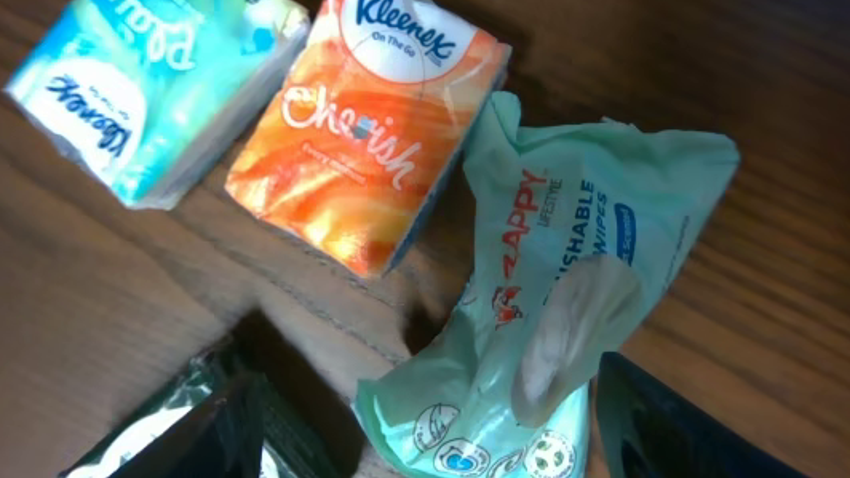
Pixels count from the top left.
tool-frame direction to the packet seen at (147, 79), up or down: up
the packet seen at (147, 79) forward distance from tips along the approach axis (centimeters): 7
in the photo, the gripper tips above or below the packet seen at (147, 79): below
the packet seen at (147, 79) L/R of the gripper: left
